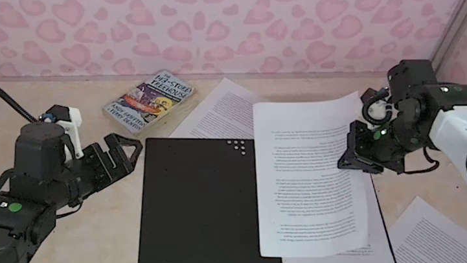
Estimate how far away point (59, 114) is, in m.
0.747
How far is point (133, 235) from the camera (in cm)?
96.5
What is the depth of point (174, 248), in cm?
93.6
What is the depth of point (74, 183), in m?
0.689
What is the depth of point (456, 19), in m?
1.119
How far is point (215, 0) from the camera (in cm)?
110.4
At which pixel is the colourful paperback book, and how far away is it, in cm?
(152, 99), 115.9 cm
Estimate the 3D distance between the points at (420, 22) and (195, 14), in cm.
53.5
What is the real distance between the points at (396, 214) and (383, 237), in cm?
6.2
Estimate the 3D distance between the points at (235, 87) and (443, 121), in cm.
64.0
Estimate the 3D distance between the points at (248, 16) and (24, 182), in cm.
70.9
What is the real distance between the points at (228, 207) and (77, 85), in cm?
50.4
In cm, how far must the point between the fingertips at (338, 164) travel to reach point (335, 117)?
10.3
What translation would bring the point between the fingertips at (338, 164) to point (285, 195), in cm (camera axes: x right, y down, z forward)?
-9.5, 5.7, 0.1
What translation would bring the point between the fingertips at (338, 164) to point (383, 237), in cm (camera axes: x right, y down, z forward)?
11.3, 15.0, 7.5
